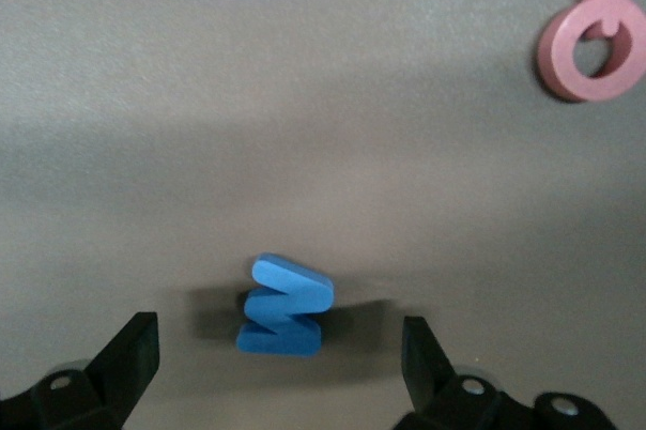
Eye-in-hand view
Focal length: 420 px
Sweeping your eyes right to left across the picture, which one do you see second, the blue zigzag letter near 297,291 or the pink Q-shaped letter near 606,14?
The blue zigzag letter.

In the camera image, which way should you move to go from the blue zigzag letter near 297,291 toward the pink Q-shaped letter near 606,14, right or left?
Right.

